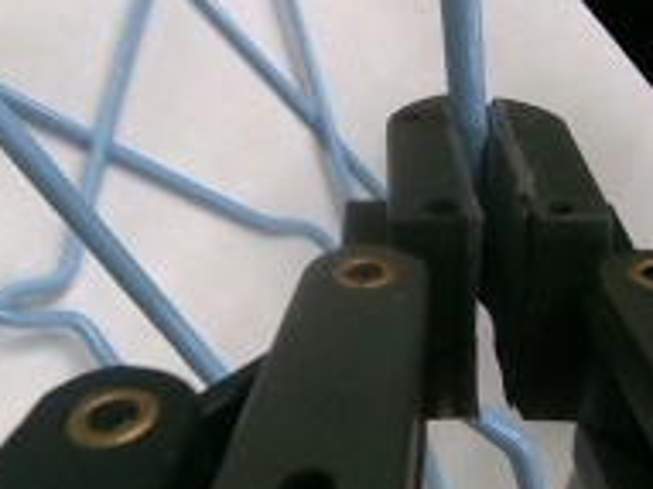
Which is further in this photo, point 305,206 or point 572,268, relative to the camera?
point 305,206

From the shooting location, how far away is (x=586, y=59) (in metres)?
0.406

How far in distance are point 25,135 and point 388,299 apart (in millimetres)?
167

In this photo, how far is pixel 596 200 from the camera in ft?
0.280

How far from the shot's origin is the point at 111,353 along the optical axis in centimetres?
20.7

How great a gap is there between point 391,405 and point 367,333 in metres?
0.011

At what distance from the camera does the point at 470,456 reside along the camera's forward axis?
0.854ft

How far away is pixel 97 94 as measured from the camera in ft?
0.779

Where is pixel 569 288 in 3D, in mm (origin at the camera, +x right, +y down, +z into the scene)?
(29, 5, 85)

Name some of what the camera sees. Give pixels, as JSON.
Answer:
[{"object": "blue wire", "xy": [459, 11]}]

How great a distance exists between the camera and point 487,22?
0.366 meters

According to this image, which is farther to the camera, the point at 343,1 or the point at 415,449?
the point at 343,1

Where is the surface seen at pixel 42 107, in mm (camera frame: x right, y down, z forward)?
(-80, -39, 224)

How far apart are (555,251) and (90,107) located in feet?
0.605

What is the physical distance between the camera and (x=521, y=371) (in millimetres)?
89

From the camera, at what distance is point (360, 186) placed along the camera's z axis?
28.1 cm

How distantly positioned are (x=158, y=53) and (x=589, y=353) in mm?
207

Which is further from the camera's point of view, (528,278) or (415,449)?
(528,278)
